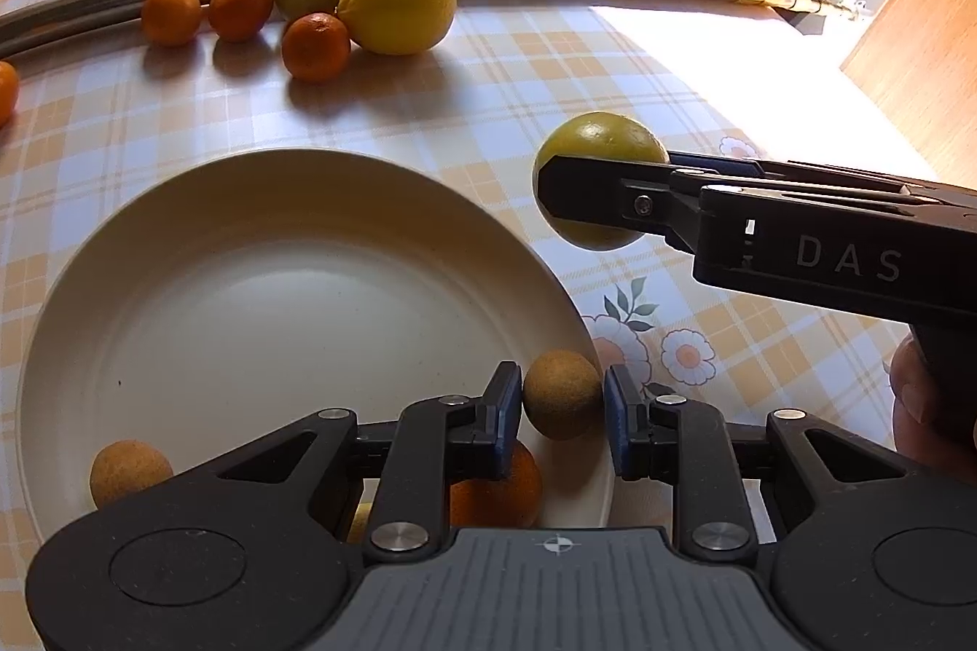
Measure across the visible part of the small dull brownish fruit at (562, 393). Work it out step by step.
True size ≈ 2.4 cm
Edge pixels: (562, 349), (562, 440)
Size in pixels = 440 - 349 = 91 px
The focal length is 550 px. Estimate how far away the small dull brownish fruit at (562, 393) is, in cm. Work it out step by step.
Distance from the camera = focal length · true size / size in pixels = 550 · 2.4 / 91 = 14.5 cm
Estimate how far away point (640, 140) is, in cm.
17.1
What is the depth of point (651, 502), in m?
0.183
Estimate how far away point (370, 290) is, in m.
0.194
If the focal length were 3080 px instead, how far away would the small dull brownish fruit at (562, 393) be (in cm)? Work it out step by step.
Distance from the camera = focal length · true size / size in pixels = 3080 · 2.4 / 91 = 81.2 cm
